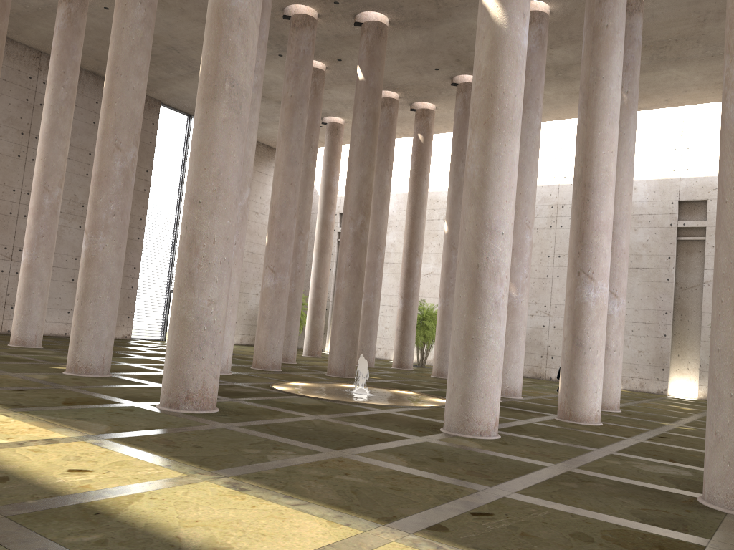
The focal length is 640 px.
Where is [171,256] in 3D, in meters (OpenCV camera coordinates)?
(-8.89, -0.83, 28.93)

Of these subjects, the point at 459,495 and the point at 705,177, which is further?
the point at 705,177

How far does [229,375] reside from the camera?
14972 mm

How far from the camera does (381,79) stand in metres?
18.5

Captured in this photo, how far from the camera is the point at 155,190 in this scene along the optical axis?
28216 millimetres

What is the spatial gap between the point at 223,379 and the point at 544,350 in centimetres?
1637

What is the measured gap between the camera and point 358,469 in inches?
248

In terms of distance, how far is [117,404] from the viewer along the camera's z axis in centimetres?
894

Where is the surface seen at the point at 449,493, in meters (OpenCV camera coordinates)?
(0.73, 1.95, 5.67)

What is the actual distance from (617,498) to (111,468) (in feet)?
15.3

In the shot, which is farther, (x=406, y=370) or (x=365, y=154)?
(x=406, y=370)

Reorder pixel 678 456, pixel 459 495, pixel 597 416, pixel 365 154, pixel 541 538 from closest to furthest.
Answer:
pixel 541 538, pixel 459 495, pixel 678 456, pixel 597 416, pixel 365 154

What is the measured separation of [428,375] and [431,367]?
5.70m

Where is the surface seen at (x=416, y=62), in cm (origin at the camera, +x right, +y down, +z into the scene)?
(166, -719, 2150)

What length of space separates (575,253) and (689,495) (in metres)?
6.48

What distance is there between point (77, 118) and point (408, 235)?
13.7 m

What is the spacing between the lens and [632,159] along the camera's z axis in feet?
51.4

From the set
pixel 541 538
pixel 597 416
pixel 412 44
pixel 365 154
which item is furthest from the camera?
pixel 412 44

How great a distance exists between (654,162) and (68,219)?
22928 millimetres

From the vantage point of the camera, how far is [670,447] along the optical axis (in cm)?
998

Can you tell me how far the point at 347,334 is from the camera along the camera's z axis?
17665mm

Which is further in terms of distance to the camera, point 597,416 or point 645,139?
point 645,139

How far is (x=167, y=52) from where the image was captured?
74.3ft
